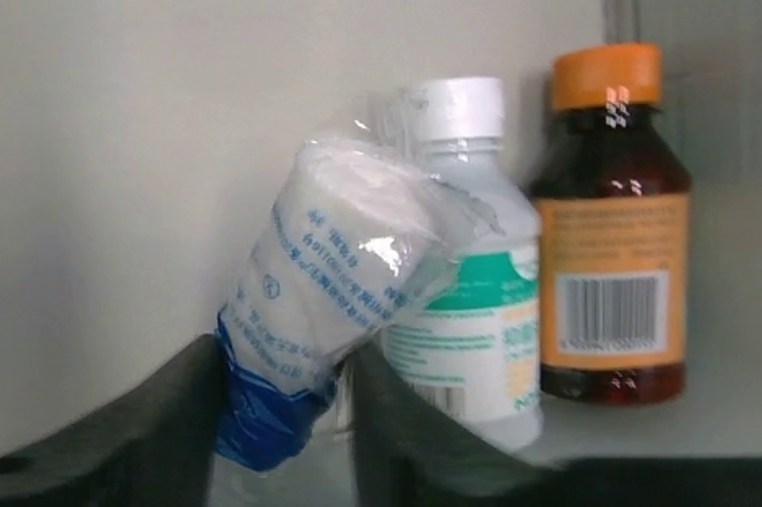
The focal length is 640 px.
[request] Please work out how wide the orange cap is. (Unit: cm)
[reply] About 1.5 centimetres across.
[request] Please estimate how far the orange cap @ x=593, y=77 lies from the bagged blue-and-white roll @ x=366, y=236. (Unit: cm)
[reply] approx 10.1 centimetres
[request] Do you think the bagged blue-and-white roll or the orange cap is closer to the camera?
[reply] The bagged blue-and-white roll is closer to the camera.
